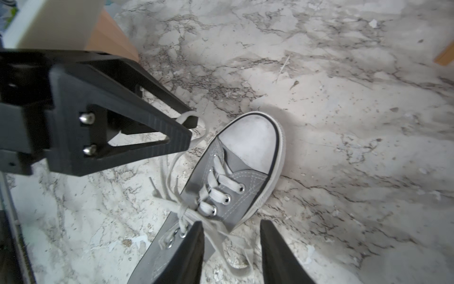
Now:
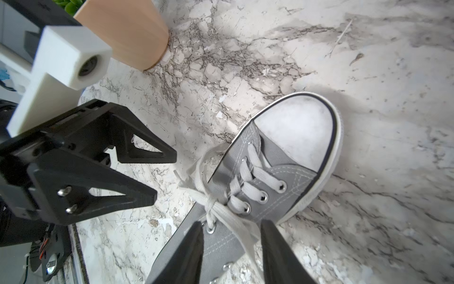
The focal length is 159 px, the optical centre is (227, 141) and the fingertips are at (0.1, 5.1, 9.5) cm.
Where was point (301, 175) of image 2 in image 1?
[256, 177]
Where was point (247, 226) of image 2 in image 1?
[215, 225]
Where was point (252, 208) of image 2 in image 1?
[218, 210]
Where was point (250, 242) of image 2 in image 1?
[219, 241]
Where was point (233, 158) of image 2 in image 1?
[202, 170]
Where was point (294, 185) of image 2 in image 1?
[251, 186]
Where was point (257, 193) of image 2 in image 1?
[222, 196]
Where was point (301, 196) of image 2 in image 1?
[257, 195]
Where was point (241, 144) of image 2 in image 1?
[209, 156]
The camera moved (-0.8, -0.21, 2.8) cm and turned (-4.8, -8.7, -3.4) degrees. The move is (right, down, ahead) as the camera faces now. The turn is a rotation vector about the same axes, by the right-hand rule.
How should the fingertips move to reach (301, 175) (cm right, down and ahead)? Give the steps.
Same point in image 1: (256, 177)
Lens distortion: small
Corrected for the turn = (256, 177) rotated by (4.8, 8.7, 3.4) degrees = (279, 167)
Shift in x = 279 − 301 = -22 px
Pixels from centre = 279 − 227 = 52 px
Depth = (focal length × move right − pixels from centre × move ahead) ÷ shift = (159 × (-0.8) − 52 × 2.8) ÷ (-22) = (-127.2 − 145.6) ÷ (-22) = -272.8 ÷ (-22) = 12.4 cm
Right of the camera ≈ 5.8 cm
Down from the camera ≈ 2.5 cm
From the fingertips = (right, down, depth) − fingertips = (5.8, 2.5, 12.4) − (0.1, 5.1, 9.5) = (5.7, -2.6, 2.9) cm
Between the fingers? no
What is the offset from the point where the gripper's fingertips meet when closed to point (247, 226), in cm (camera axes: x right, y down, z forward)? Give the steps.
Same point in image 1: (215, 225)
Lens distortion: small
Corrected for the turn = (215, 225) rotated by (4.8, 8.7, 3.4) degrees = (235, 208)
Shift in y = 208 − 226 = -18 px
Pixels from centre = 208 − 141 = 67 px
Depth = (focal length × move down − pixels from centre × move ahead) ÷ shift = (159 × (-0.21) − 67 × 2.8) ÷ (-18) = (-33.39 − 187.6) ÷ (-18) = -220.99 ÷ (-18) = 12.3 cm
Right of the camera ≈ 1.5 cm
Down from the camera ≈ 6.1 cm
From the fingertips = (right, down, depth) − fingertips = (1.5, 6.1, 12.3) − (0.1, 5.1, 9.5) = (1.4, 1.0, 2.8) cm
Between the fingers? no
